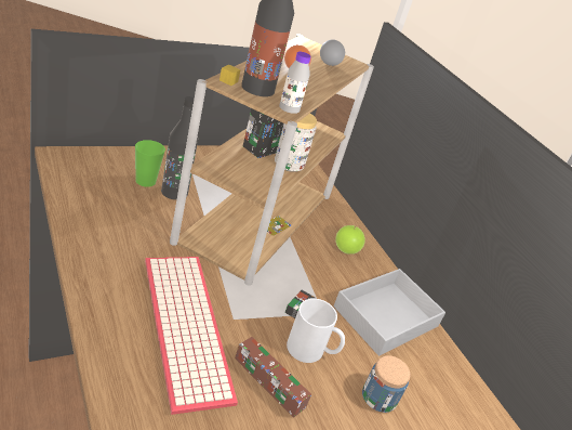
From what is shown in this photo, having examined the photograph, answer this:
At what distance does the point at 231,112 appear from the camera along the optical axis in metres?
1.94

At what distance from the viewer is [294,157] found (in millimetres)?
1498

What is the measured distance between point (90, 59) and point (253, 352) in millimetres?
936

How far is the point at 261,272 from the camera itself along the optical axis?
1552mm

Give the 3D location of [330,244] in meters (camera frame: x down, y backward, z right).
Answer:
(0.084, -1.718, 0.128)

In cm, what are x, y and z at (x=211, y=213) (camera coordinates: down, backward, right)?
(-0.4, -168.6, -20.8)

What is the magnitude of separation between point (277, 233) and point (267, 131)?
12.58 inches

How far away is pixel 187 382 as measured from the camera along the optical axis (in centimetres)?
121.5

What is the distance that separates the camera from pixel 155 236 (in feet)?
5.14

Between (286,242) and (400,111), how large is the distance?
615mm

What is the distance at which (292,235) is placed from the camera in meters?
1.71

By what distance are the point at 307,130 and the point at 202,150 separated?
1.957 feet

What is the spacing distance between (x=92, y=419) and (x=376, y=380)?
0.56m

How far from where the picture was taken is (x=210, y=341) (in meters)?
1.31

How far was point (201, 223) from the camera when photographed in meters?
1.64

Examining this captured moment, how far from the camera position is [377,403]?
1.27 meters

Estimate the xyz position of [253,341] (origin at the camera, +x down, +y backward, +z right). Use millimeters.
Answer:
(272, -1298, -69)

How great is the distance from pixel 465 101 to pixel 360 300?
64.3cm
